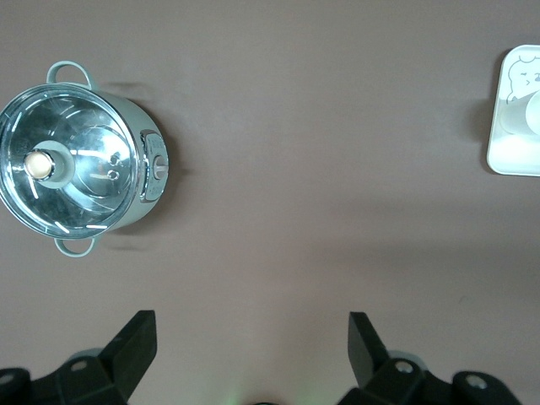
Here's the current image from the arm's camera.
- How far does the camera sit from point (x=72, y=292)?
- Point (x=72, y=292) sits about 68 cm away.
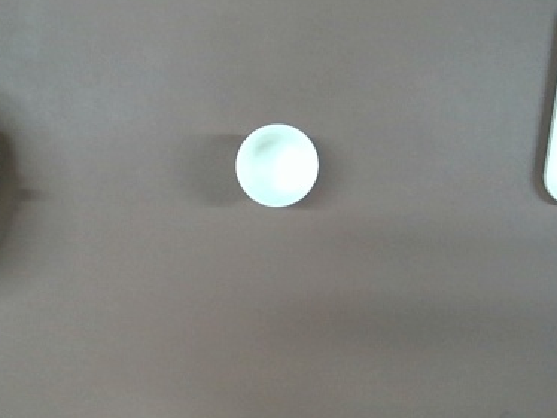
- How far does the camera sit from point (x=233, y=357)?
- Point (x=233, y=357) sits about 65 cm away.
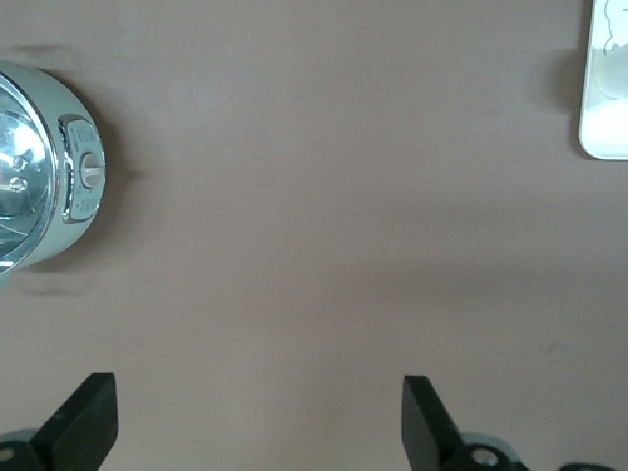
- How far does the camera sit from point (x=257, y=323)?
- Point (x=257, y=323) sits about 65 cm away.
